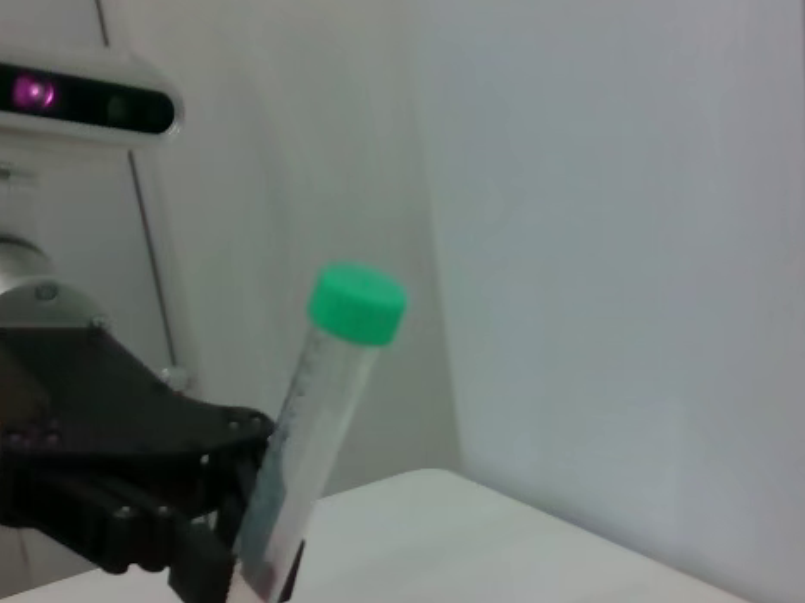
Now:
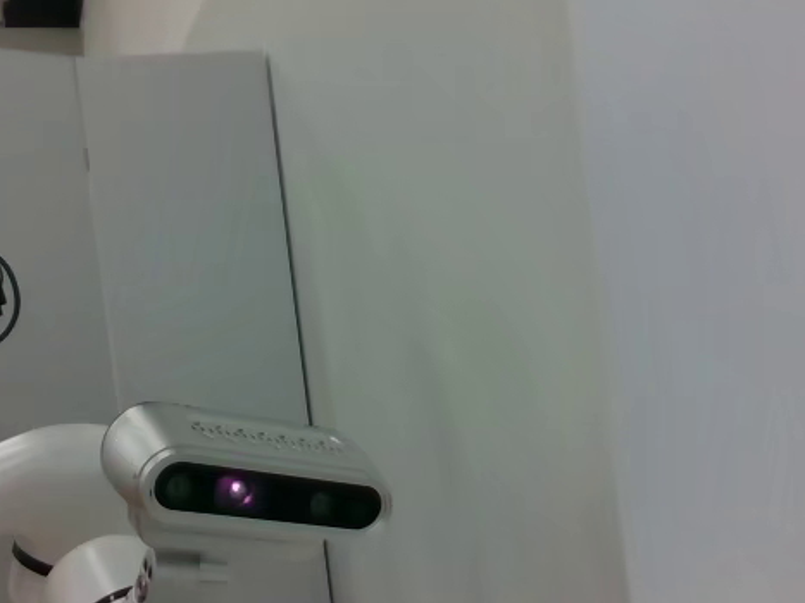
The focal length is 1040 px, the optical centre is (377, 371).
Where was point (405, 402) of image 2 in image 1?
[228, 142]
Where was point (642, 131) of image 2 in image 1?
out of view
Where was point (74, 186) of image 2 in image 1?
out of view
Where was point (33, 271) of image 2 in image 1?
out of view
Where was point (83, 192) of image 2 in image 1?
out of view
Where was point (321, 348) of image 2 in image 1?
hidden
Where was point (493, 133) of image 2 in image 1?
out of view
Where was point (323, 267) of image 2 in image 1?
[130, 3]
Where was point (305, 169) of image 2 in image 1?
out of view
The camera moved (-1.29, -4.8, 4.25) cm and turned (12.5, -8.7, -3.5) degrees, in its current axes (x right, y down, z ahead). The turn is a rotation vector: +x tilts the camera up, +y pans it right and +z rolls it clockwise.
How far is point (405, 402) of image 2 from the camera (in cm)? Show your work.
In image 1: (228, 142)
Lens distortion: small
Corrected for the turn = (228, 142) rotated by (-12.5, 8.7, 3.5) degrees = (396, 370)
Shift in y = 370 - 402 = -32 px
Pixels from centre = 370 - 371 = -1 px
Depth = (focal length × move down - pixels from centre × move ahead) / shift = (1040 × (-4.8) - (-1) × 4.25) / (-32) = (-4992 - (-4.25)) / (-32) = -4987.75 / (-32) = 155.9 cm
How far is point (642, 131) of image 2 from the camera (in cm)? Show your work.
In image 1: out of view, so can't triangulate
Estimated depth ≈ 72.6 cm
